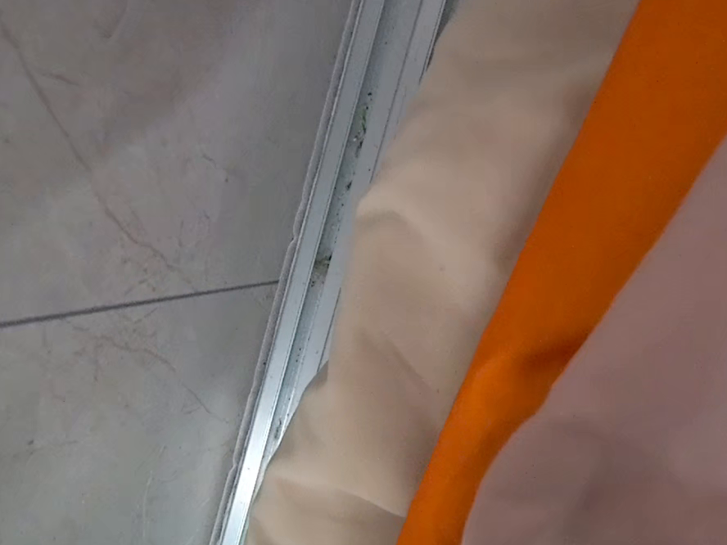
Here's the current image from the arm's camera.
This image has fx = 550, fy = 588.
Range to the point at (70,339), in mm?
184
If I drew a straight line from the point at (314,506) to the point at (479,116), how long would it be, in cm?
13.5
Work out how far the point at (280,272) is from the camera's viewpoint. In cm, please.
27.8
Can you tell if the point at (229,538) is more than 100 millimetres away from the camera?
yes
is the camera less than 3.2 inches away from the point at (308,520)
no
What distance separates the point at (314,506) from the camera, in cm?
19.5
